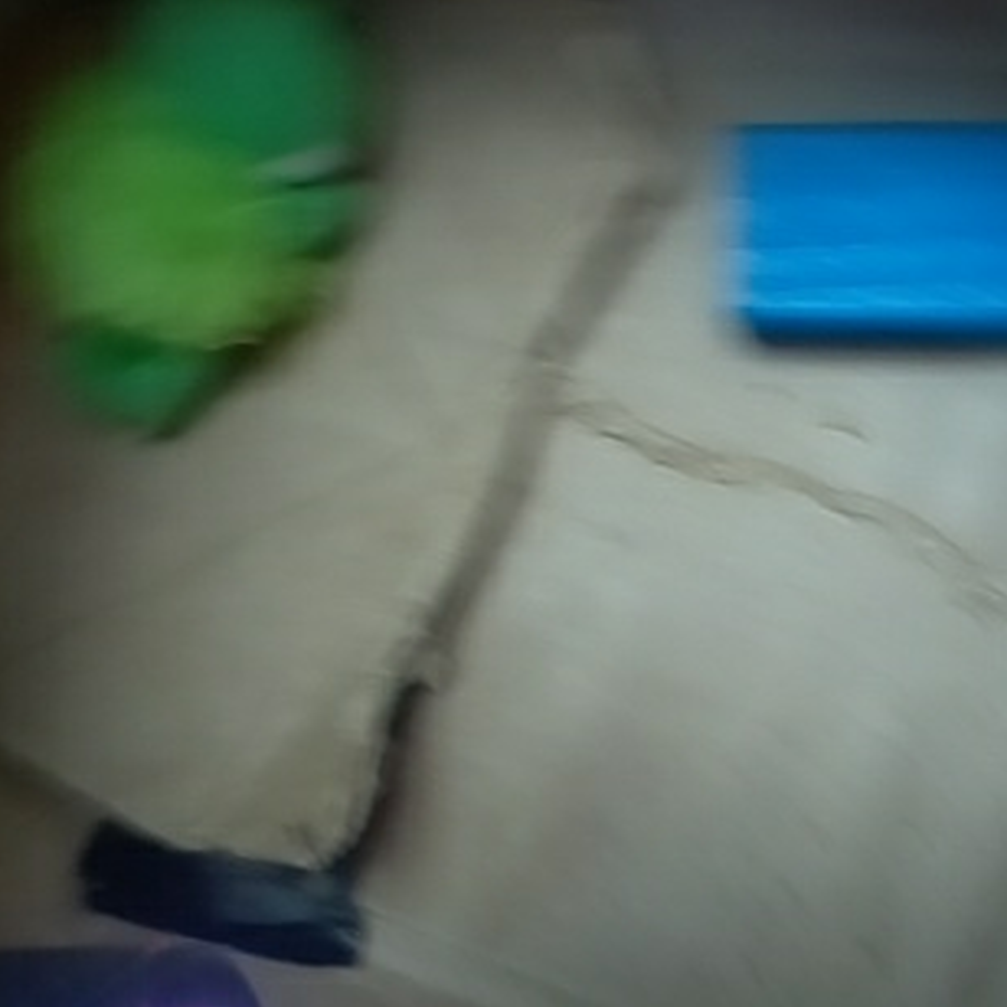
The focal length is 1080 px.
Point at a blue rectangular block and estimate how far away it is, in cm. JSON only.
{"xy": [943, 233], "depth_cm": 16.1}
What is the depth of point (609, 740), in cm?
18.0
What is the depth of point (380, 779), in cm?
18.3
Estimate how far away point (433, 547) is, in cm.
18.3
